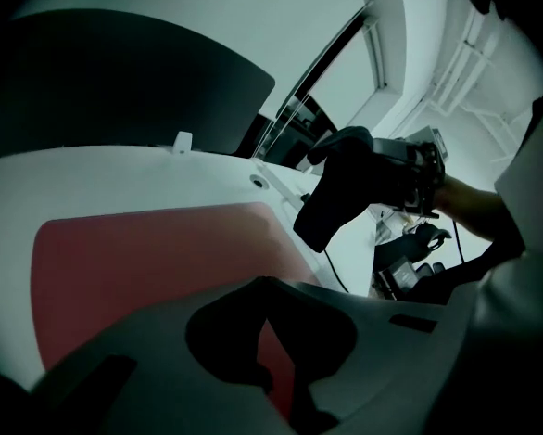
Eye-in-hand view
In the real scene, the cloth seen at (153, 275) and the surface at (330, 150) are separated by 258mm, point to point.
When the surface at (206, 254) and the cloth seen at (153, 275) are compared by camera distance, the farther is the surface at (206, 254).
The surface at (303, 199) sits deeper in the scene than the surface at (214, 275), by 303mm.
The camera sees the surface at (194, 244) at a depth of 187mm.
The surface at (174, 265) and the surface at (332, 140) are 253mm apart.
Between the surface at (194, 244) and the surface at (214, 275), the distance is 55mm.
